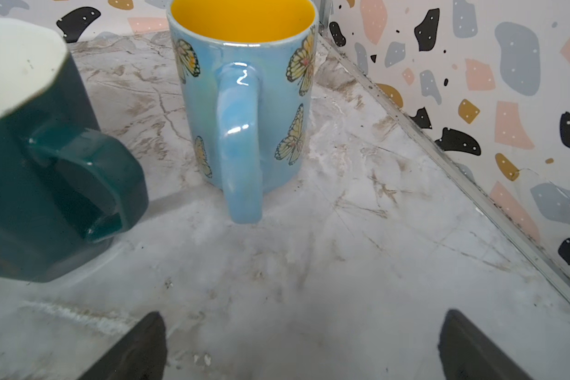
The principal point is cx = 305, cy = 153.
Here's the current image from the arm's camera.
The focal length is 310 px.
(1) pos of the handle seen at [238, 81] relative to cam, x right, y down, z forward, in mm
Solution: (-31, -31, 146)
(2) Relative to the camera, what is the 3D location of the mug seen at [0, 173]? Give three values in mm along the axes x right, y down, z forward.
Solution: (-112, 7, 114)
